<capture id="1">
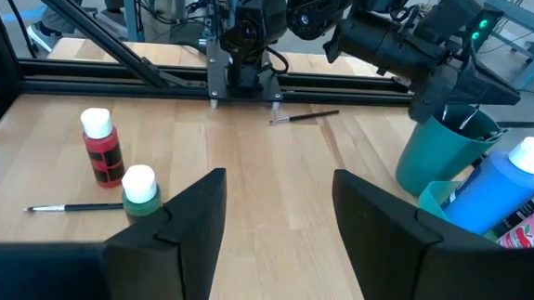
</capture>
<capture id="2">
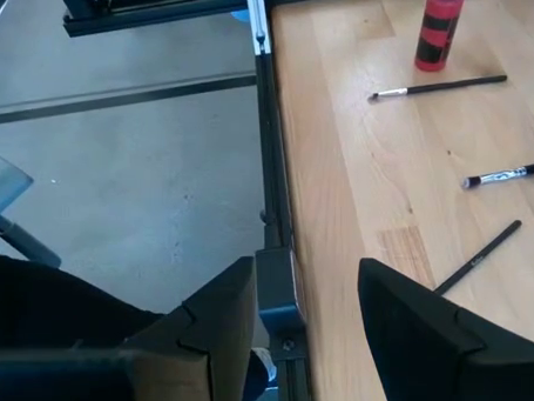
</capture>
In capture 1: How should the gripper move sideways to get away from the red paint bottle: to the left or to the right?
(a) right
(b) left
a
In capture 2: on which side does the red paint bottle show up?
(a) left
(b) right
b
